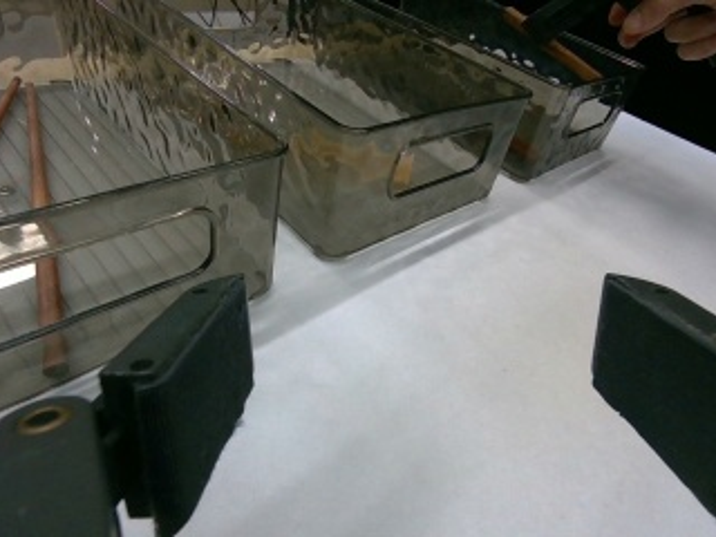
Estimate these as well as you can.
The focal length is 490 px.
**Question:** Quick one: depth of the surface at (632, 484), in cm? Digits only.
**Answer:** 18.8

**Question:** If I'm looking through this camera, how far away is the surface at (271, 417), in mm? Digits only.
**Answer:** 187

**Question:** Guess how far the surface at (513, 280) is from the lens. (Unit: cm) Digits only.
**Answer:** 27.6

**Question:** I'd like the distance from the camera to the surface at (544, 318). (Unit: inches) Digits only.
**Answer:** 10.0

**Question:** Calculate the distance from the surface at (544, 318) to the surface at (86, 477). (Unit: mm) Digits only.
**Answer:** 239

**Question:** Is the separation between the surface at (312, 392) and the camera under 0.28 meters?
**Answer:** Yes

